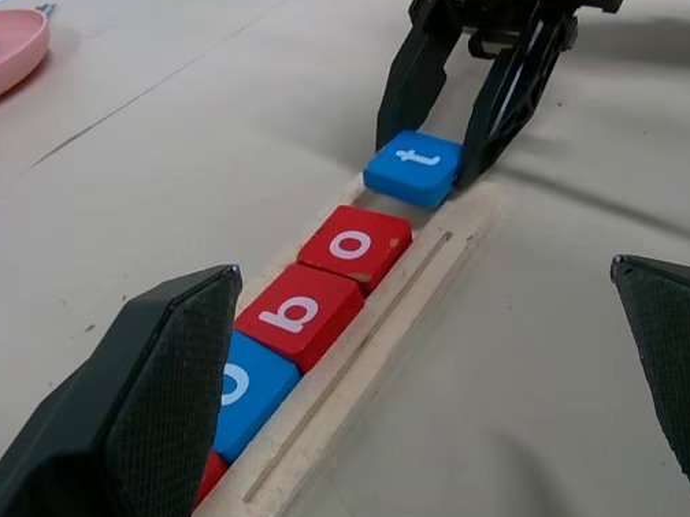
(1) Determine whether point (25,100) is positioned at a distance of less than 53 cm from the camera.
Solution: yes
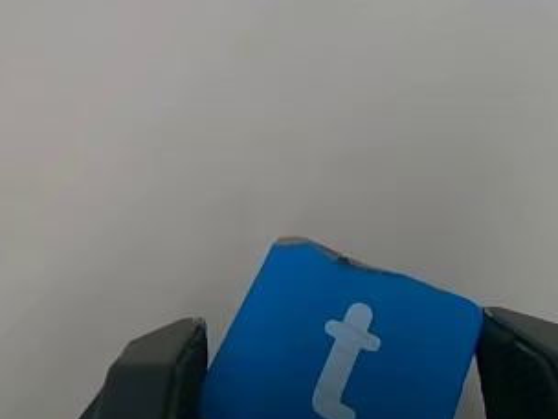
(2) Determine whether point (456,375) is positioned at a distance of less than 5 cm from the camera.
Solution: no
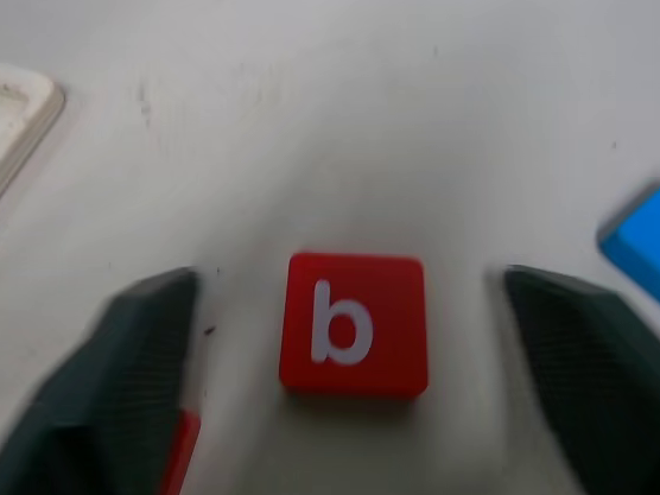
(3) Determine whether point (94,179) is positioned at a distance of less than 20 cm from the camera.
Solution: yes
